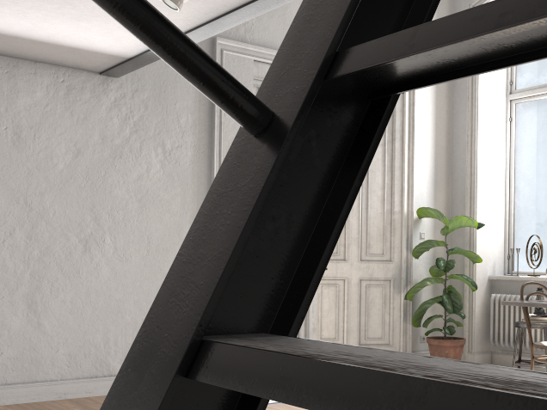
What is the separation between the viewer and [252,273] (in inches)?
22.1

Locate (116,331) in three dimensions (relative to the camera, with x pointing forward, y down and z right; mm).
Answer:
(5910, 980, -1215)

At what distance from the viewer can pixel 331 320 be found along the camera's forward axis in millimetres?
7566

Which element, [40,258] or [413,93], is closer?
[40,258]

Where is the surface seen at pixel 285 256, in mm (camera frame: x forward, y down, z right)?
(582, 40, 10)

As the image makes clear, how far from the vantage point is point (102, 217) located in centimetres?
591

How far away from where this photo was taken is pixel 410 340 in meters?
7.69

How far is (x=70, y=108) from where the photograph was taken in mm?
5817

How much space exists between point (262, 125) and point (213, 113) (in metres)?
5.98

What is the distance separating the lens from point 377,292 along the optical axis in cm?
769

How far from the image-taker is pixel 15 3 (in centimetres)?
443

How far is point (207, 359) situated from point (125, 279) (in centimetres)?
562

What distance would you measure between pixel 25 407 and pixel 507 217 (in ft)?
17.3

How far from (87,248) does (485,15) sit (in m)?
5.59

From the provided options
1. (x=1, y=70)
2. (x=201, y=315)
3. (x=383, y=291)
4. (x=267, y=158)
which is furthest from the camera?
(x=383, y=291)

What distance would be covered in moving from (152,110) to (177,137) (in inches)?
11.8

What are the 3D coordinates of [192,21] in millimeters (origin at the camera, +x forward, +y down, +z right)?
(4659, -1088, -482)

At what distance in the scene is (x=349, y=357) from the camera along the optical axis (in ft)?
1.37

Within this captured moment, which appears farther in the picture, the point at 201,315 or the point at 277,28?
the point at 277,28

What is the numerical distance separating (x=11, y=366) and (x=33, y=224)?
1.02m

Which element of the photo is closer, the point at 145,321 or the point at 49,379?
the point at 145,321

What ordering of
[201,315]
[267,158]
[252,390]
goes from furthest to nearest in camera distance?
[267,158]
[201,315]
[252,390]

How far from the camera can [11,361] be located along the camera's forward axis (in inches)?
214
